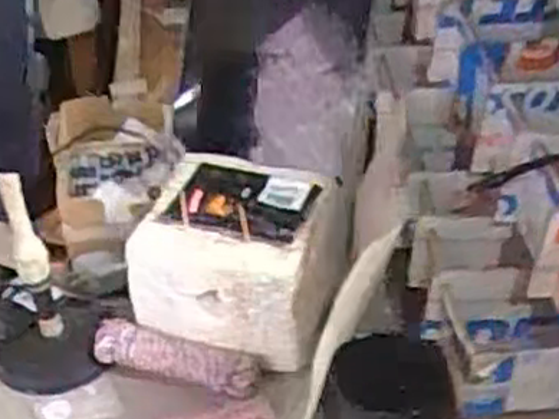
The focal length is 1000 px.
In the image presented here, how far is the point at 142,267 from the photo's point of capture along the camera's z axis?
0.816 metres

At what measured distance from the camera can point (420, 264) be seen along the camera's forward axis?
747mm

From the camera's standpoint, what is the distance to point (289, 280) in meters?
0.766

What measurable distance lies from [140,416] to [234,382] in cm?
8.2

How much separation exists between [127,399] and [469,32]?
16.36 inches

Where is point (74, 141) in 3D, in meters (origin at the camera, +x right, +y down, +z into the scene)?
(-0.206, -0.068, 0.997)

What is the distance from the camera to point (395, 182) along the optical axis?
30.84 inches

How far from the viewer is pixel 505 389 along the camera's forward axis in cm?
65.1

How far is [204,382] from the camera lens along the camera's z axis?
0.808 m

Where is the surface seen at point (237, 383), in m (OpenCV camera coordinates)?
(-0.034, 0.142, 0.807)

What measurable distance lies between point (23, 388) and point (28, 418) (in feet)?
0.157

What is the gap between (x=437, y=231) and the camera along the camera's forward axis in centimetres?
72.2

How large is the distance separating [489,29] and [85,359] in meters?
0.434

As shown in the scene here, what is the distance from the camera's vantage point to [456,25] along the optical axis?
831 mm

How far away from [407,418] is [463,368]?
66 millimetres

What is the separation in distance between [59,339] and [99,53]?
1.152 metres

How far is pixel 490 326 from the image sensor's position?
2.327ft

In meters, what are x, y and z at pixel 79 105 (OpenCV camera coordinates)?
(-0.209, -0.108, 1.042)
